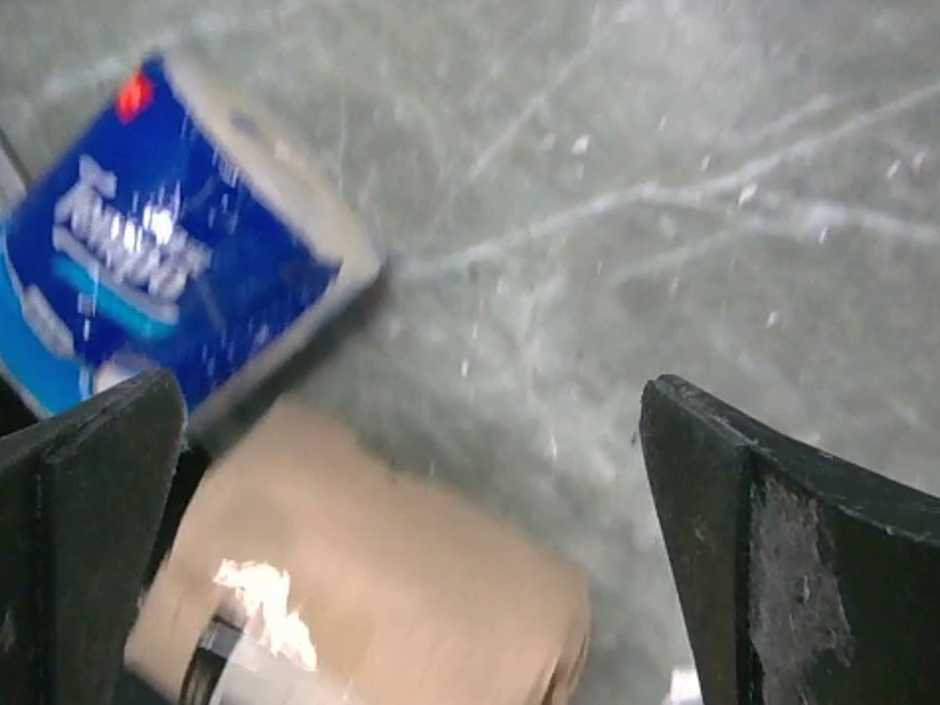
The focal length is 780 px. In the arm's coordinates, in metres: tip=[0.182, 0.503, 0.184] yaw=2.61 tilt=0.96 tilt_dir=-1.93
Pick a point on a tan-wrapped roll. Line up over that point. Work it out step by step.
Tan-wrapped roll: at (432, 624)
Where the gripper would land: (535, 357)
Error right in the image ≈ -0.017 m
Error up in the image ≈ -0.074 m
Image right, in the arm's axes = (cos(yaw), sin(yaw)) = (cos(2.61), sin(2.61)) = (-0.862, 0.507)
Image up, in the arm's axes = (-sin(yaw), cos(yaw)) = (-0.507, -0.862)
Move = error right × image right + error up × image up = -0.017 × (-0.862, 0.507) + (-0.074) × (-0.507, -0.862) = (0.052, 0.055) m
Target = tip + move = (0.182, 0.503) + (0.052, 0.055) = (0.234, 0.558) m
Length of the move = √(0.052² + 0.055²) = 0.076 m
Lined up to begin with (within 0.02 m)? 0.076 ≥ 0.02, so no
